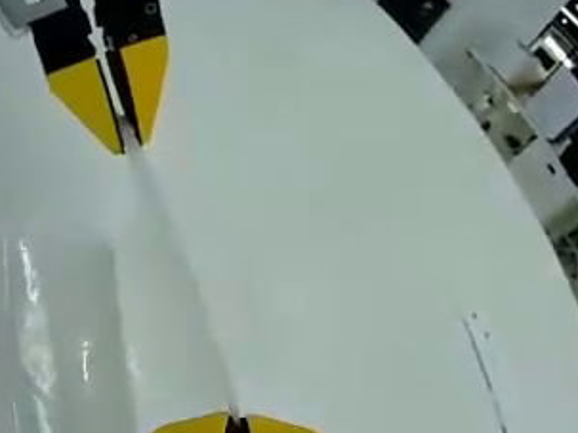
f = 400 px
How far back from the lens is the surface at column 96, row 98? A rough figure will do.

0.15 m

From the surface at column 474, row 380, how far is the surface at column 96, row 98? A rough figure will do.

0.48 m

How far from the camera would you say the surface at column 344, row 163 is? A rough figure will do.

0.52 m

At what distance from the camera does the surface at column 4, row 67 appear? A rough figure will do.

0.30 m

